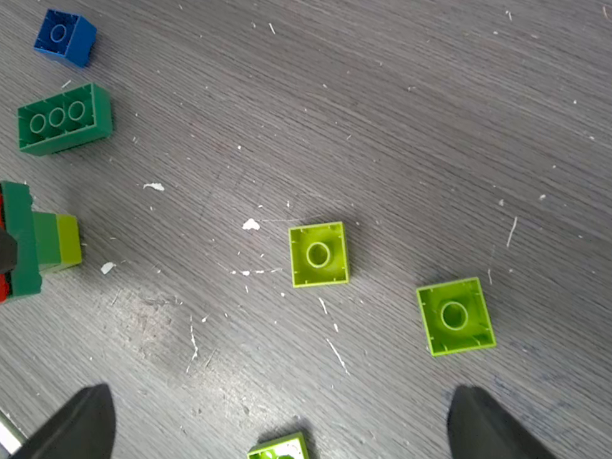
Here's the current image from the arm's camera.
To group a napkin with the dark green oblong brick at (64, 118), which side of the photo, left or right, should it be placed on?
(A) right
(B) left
(B) left
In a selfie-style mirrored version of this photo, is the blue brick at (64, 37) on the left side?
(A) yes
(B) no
(B) no
